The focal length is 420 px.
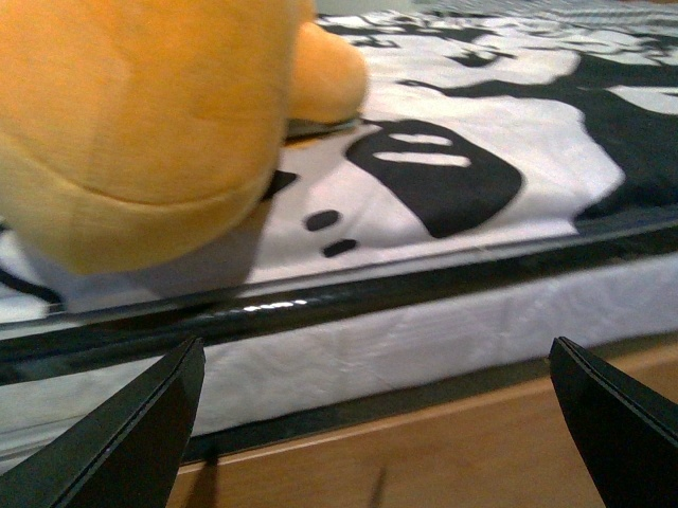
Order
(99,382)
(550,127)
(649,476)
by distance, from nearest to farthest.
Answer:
(649,476)
(99,382)
(550,127)

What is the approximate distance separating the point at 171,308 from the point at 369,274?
83 millimetres

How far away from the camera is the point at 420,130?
232 mm

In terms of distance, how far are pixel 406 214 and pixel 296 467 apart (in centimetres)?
12.5

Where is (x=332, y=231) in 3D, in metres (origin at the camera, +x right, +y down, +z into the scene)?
(-0.003, -0.011, 0.175)

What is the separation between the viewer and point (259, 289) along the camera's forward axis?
0.573 feet

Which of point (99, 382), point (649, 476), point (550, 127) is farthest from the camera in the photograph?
point (550, 127)

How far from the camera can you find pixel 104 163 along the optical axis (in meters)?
0.09

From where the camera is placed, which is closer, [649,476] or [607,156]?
[649,476]

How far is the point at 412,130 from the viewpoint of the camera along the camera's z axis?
231 mm

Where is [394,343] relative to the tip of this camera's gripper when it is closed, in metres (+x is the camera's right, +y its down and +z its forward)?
(0.019, 0.018, 0.101)

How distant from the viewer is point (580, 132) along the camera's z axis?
24.0 centimetres

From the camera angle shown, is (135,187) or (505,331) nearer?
(135,187)

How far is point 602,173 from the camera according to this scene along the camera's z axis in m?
0.21

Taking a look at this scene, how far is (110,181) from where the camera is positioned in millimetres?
94

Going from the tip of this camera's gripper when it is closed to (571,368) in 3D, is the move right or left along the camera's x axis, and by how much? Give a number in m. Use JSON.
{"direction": "right", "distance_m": 0.043}

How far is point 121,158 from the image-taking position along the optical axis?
9.3 centimetres

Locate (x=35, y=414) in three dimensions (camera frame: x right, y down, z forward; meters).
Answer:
(-0.121, 0.063, 0.167)

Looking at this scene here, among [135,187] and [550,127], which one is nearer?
[135,187]

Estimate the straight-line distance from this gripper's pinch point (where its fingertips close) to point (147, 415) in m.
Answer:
0.05

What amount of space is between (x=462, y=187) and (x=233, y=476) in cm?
16.6

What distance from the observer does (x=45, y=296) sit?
159mm

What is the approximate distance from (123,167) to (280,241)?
3.22 inches

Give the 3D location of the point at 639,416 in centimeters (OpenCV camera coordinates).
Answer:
(5.3, 2.8, 7.4)

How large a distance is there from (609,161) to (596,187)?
0.03 meters

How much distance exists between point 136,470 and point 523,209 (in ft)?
0.59

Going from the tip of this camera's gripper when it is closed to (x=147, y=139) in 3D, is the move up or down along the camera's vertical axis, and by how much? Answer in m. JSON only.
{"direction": "up", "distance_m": 0.049}
